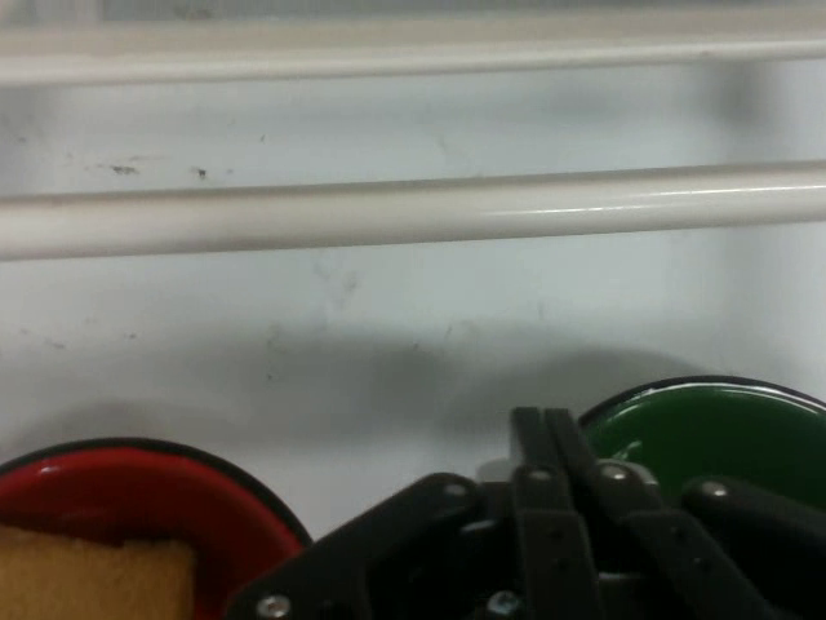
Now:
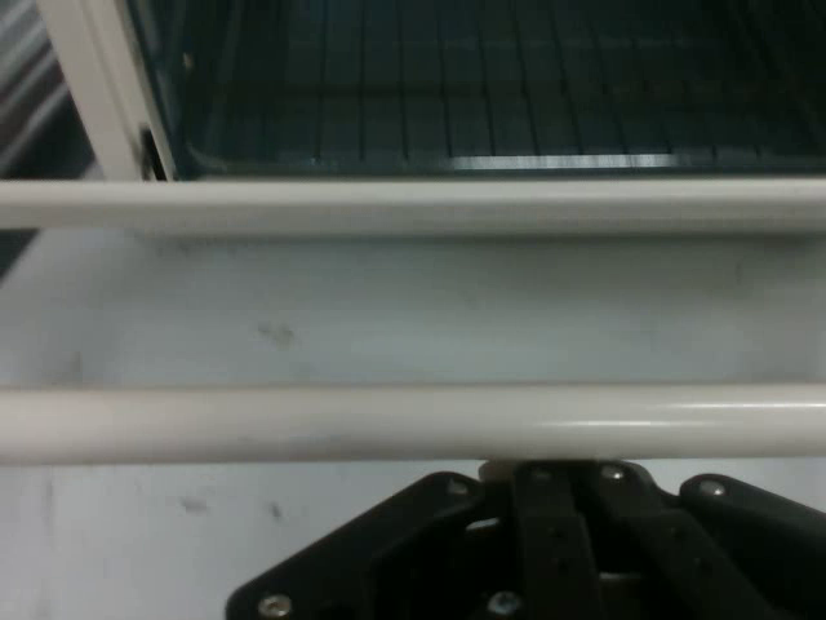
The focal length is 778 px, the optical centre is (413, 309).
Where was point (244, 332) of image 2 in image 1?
[160, 20]
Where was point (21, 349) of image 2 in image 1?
out of view
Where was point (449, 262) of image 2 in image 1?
out of view
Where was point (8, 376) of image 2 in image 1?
out of view
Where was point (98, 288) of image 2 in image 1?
out of view
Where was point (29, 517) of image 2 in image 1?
out of view
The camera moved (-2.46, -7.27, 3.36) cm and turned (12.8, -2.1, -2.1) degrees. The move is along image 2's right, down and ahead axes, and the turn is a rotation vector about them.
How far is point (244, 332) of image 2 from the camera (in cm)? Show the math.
Match in image 1: (160, 20)
Lens distortion: small
Corrected for the turn = (160, 20) rotated by (-12.8, 2.1, 2.1) degrees = (211, 200)
Parallax in y = 200 − 332 = -132 px
Pixels from centre = 200 − 309 = -109 px
Depth = (focal length × move down − pixels from centre × move ahead) ÷ parallax = (778 × (-7.27) − (-109) × 3.36) ÷ (-132) = (-5656.06 − (-366.24)) ÷ (-132) = -5289.82 ÷ (-132) = 40.1 cm
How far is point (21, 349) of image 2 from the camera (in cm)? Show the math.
Match in image 1: out of view, so can't triangulate
Estimated depth ≈ 40.2 cm
